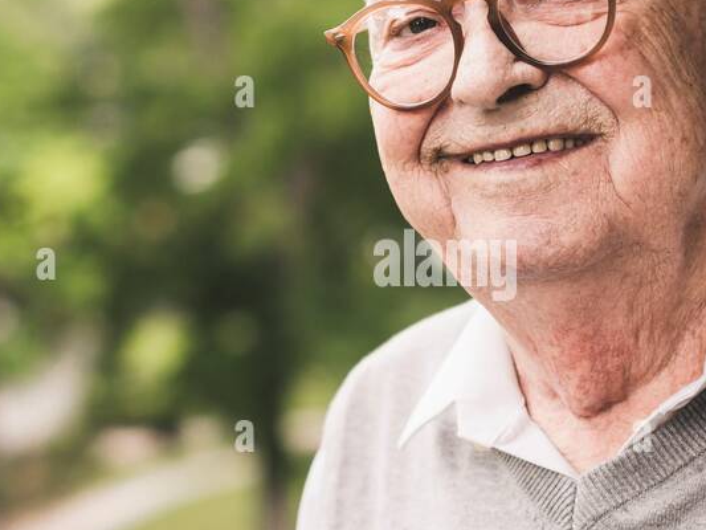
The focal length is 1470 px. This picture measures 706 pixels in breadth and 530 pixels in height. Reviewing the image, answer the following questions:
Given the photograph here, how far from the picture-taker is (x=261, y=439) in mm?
7450

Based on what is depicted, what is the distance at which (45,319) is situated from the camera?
7.45 m

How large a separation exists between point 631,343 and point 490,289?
0.11 meters

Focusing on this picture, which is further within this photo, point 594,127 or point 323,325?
point 323,325

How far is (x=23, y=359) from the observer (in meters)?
7.18

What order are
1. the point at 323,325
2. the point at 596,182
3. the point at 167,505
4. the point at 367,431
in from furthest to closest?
the point at 167,505 > the point at 323,325 > the point at 367,431 > the point at 596,182

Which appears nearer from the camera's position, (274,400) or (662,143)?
(662,143)

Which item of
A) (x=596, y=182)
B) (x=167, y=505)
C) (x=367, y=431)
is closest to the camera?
(x=596, y=182)

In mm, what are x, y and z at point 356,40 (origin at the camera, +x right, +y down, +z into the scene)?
(3, -153, 1016)

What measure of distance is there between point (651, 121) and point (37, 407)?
9.71 m

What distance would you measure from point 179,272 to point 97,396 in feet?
2.81

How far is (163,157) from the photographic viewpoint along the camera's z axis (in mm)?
7114

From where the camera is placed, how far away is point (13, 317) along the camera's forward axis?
24.5ft

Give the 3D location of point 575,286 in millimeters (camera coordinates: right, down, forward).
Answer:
(142, 14, 930)

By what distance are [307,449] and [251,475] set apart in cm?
101

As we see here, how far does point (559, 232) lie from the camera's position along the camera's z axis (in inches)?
35.3

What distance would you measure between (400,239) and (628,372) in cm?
444

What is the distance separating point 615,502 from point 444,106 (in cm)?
28

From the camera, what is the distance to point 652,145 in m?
0.90

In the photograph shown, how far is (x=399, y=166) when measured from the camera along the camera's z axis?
955 mm

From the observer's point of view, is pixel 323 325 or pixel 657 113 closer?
pixel 657 113

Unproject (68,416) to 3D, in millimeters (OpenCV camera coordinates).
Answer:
(-1746, 936, 9151)

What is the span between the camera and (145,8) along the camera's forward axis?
7.73 m
